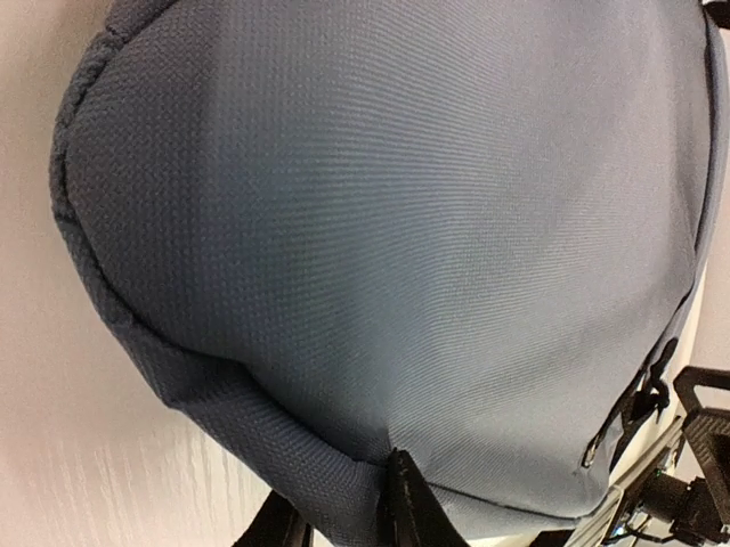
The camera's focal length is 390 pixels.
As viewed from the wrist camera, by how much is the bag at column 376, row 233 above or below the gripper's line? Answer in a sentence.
In the eye-in-hand camera, the up/down gap between the gripper's aim and the bag at column 376, row 233 is 2.2 inches up.

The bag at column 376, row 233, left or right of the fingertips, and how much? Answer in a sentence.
Laterally, the bag at column 376, row 233 lies away from the gripper tips by 0.2 inches right.

